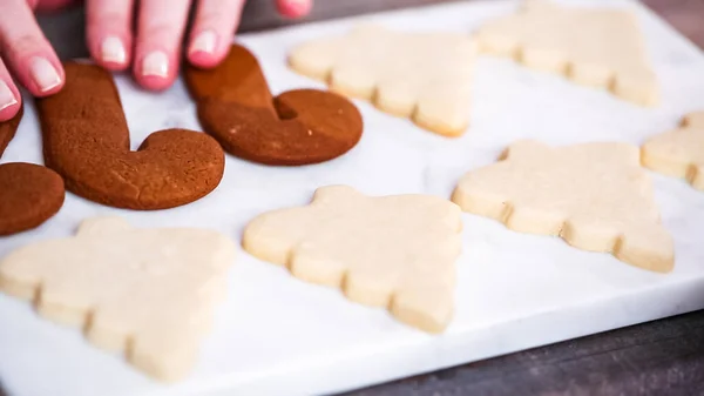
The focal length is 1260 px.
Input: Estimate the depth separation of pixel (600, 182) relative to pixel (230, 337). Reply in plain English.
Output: Something like 5.8 centimeters.
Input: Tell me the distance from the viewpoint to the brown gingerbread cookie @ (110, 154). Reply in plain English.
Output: Roughly 40.5 centimeters from the viewpoint.
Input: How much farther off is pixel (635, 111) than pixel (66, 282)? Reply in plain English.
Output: Depth difference is 10.1 centimeters.
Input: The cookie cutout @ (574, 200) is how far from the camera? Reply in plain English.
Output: Estimated at 41.1 centimeters.
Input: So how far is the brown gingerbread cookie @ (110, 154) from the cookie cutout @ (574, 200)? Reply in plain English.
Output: Close to 15.1 centimeters.
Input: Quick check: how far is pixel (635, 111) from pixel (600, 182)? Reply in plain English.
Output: It comes to 6.0 centimeters.
